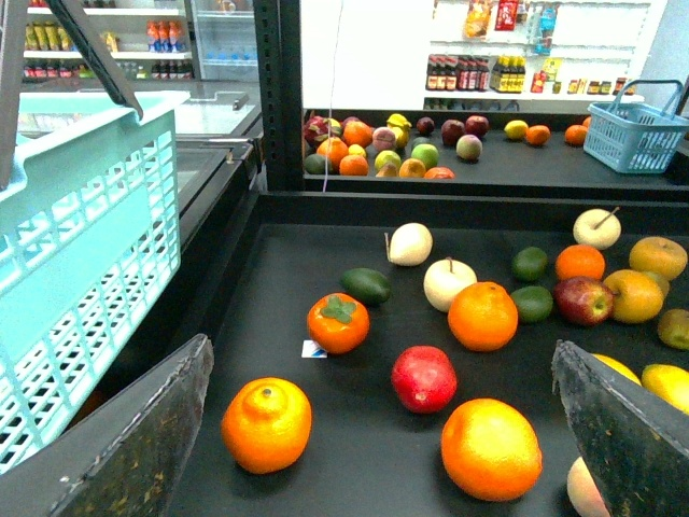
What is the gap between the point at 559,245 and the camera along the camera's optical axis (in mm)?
878

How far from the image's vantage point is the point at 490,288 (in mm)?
615

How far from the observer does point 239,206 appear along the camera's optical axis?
845 mm

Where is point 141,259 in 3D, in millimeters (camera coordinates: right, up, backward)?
(-189, 4, -399)

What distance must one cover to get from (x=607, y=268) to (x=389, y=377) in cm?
51.3

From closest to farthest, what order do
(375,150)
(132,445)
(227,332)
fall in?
(132,445) → (227,332) → (375,150)

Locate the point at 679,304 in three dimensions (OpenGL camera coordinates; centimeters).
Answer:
(56.7, -6.9, -71.9)

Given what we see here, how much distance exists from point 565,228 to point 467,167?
58.8 cm

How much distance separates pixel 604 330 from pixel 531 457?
0.343 metres

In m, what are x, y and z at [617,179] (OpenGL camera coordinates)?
(0.888, 0.273, -1.383)

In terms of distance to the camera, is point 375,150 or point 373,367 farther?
point 375,150

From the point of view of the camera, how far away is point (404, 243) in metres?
0.788

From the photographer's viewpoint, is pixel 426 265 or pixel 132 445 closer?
pixel 132 445

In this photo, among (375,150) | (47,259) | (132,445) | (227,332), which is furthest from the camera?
(375,150)

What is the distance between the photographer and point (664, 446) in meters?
0.068

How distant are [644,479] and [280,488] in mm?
438

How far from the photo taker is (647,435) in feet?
0.235

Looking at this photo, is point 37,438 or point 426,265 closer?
point 37,438

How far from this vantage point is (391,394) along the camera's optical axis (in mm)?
553

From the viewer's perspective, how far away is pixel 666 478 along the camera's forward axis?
0.068 meters

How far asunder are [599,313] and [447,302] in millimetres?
224

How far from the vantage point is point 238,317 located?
0.681 meters

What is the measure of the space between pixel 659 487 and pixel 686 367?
0.684 meters
